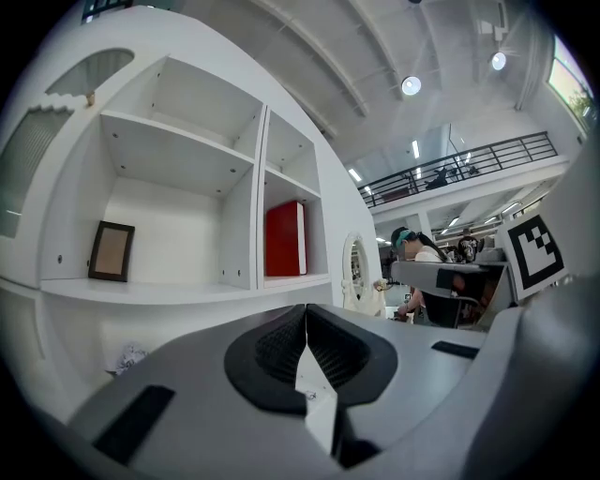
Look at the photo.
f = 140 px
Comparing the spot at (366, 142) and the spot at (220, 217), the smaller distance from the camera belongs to the spot at (220, 217).
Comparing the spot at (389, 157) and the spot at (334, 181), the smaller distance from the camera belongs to the spot at (334, 181).
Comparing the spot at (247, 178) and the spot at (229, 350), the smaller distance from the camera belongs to the spot at (229, 350).
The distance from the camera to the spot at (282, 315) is 8.9 cm.
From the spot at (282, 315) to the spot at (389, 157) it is 589.6 cm.
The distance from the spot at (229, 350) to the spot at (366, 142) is 553.2 cm.
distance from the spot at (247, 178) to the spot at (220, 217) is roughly 20.8 cm
